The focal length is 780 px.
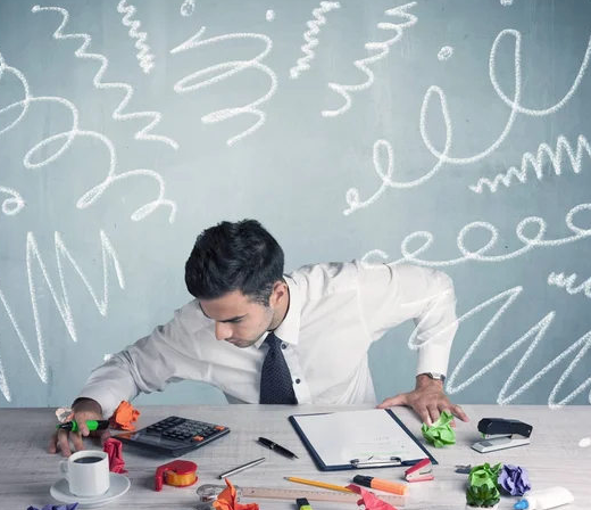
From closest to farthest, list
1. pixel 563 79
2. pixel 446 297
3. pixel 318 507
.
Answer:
1. pixel 318 507
2. pixel 446 297
3. pixel 563 79

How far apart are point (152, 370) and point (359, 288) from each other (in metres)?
0.65

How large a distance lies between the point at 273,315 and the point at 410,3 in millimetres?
1664

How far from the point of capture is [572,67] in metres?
3.13

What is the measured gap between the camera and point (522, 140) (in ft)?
10.4

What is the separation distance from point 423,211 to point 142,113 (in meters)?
1.21

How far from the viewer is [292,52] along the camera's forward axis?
314 cm

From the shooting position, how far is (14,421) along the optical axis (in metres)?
1.79

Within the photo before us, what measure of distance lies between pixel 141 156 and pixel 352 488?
2.08m

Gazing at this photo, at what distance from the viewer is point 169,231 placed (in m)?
3.20

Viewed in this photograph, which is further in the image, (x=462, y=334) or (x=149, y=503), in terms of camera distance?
(x=462, y=334)

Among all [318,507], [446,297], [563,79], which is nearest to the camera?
[318,507]

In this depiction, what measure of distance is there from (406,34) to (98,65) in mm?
1253

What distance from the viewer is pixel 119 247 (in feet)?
10.5

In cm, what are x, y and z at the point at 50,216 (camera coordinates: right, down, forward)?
(-100, -16, 318)

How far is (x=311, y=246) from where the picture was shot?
126 inches

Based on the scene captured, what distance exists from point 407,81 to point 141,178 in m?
1.15

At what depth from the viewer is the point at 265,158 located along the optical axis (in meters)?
3.17

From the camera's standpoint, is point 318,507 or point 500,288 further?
point 500,288

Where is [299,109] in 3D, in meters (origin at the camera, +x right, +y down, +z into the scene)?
(0.02, -0.59, 3.16)

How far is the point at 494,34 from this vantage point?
3.13 meters

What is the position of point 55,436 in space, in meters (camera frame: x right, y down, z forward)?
(-0.51, 0.38, 1.64)
